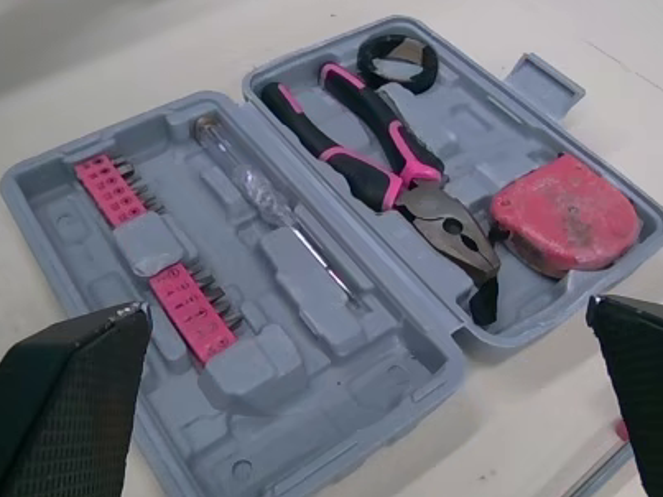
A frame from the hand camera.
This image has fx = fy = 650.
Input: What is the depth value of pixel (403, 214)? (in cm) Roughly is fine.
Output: Close to 30 centimetres.
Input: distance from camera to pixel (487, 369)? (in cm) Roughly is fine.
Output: Estimated at 27 centimetres.
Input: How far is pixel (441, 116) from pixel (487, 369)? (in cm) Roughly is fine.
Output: I get 14 centimetres.
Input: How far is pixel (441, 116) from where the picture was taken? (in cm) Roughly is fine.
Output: 35 centimetres from the camera.
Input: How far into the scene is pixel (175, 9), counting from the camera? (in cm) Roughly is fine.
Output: Estimated at 42 centimetres.
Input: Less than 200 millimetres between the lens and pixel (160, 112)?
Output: No
